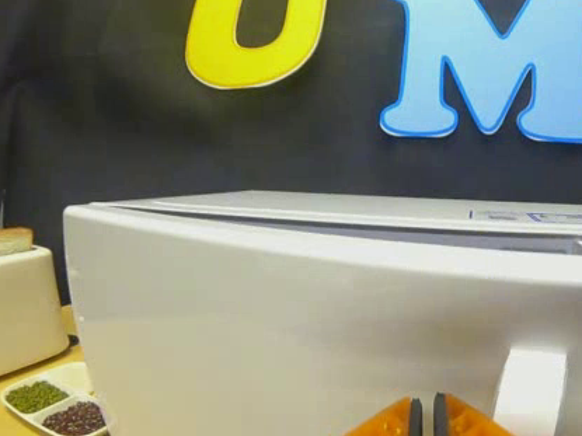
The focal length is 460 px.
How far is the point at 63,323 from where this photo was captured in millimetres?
580

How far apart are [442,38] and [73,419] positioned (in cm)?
74.5

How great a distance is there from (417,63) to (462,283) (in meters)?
0.60

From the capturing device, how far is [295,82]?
718mm

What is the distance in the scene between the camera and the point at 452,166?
627mm

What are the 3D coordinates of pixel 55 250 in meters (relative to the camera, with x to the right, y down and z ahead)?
(-0.525, 0.076, 0.909)

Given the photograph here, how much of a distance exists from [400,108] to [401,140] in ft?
0.19

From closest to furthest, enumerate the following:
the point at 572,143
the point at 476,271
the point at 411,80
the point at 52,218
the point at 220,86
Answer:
the point at 476,271 → the point at 572,143 → the point at 411,80 → the point at 220,86 → the point at 52,218

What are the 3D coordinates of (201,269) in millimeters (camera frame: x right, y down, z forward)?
(-40, 25, 196)

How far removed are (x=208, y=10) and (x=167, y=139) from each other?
283 millimetres

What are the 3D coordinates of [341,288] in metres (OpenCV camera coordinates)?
(0.017, 0.028, 0.158)

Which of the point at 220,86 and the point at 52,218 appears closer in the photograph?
the point at 220,86

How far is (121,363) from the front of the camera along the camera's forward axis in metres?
0.26

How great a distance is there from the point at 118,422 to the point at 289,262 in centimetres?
23.4

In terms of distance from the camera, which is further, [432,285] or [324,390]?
[324,390]

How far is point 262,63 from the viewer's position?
2.422 feet

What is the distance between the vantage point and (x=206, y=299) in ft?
0.64

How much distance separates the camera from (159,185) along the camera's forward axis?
0.81 metres

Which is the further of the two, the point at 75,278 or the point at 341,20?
the point at 341,20

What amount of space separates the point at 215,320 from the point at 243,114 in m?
0.61

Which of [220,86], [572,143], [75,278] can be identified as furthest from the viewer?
[220,86]

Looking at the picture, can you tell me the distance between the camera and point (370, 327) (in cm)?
15.3

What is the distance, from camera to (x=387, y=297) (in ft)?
0.49
